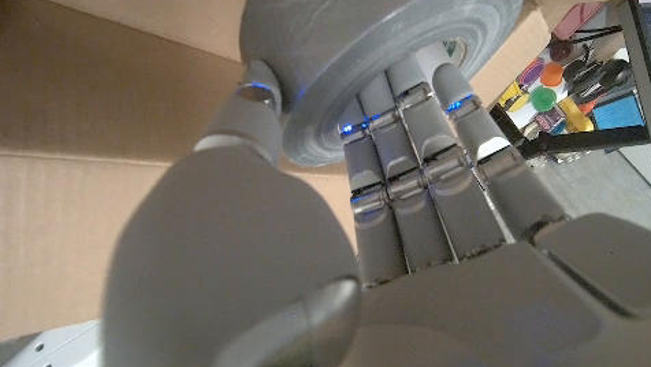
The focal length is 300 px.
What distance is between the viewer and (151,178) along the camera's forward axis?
0.694 feet

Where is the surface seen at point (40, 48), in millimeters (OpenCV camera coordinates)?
(-174, -77, 213)

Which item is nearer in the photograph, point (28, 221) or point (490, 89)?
point (28, 221)

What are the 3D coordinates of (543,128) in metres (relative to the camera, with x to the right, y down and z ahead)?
(0.800, -0.186, 1.018)

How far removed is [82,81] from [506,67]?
1.133 feet

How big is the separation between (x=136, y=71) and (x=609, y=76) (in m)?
1.33

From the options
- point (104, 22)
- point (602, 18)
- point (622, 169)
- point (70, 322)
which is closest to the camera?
point (70, 322)

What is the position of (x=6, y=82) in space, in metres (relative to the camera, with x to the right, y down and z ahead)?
(-0.171, -0.050, 0.189)

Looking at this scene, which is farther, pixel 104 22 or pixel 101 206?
pixel 104 22

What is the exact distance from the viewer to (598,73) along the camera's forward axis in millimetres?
888

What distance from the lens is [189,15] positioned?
27.1 cm

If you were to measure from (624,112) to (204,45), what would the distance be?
1731 mm

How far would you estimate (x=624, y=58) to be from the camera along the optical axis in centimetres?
91.4

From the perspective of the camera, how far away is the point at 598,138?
0.68 meters

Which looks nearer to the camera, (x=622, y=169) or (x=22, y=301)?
(x=22, y=301)

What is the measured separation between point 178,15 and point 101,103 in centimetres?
10.0

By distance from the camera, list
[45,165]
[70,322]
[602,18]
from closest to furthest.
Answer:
[45,165], [70,322], [602,18]

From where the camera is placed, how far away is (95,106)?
209 millimetres

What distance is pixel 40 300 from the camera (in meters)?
0.20

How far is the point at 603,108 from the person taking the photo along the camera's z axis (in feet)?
3.98

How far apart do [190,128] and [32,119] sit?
80 mm

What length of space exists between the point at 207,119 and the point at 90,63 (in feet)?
0.24

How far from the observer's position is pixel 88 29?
242mm
